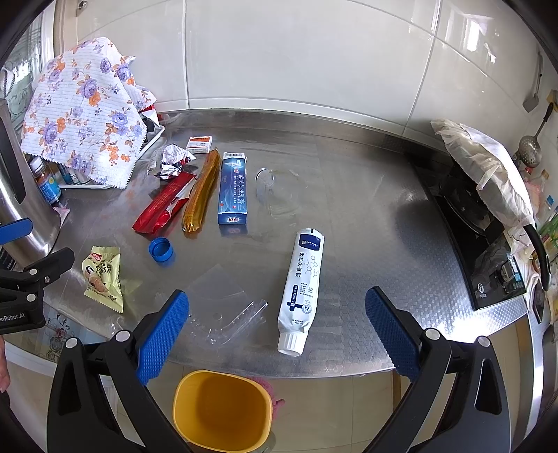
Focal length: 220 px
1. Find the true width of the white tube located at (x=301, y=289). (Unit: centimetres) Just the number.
4.0
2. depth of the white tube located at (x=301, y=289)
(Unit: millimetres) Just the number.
232
